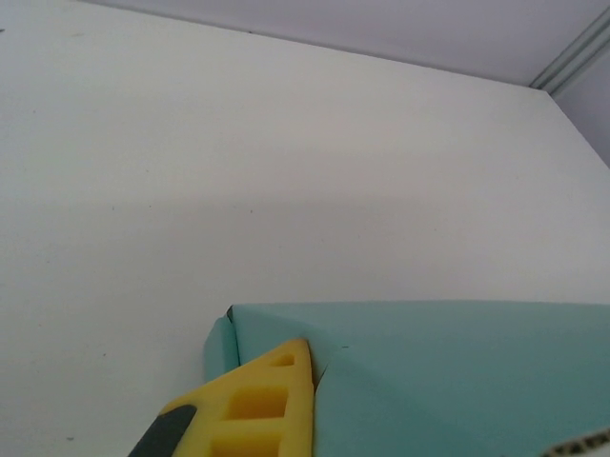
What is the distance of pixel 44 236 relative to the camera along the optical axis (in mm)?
186

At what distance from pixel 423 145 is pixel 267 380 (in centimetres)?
33.9

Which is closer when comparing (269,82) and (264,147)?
(264,147)

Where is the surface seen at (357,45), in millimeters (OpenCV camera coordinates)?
(63, -209, 423)

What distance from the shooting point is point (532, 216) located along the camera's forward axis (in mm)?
378

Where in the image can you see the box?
[457, 380]

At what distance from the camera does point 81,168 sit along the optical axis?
21.2 cm

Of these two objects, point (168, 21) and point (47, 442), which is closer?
point (47, 442)

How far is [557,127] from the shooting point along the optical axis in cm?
52.9

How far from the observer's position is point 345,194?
0.287 metres

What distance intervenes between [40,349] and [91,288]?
0.033 meters

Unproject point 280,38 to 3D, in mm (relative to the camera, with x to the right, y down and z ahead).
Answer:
(-21, -187, 366)

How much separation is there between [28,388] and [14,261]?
0.060 meters

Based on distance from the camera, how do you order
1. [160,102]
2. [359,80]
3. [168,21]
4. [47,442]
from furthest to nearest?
[359,80] > [168,21] > [160,102] > [47,442]

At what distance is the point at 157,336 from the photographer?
0.599 feet

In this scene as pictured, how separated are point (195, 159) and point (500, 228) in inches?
10.91

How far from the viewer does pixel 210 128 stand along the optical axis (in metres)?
0.267

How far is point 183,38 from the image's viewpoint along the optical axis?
1.006 ft
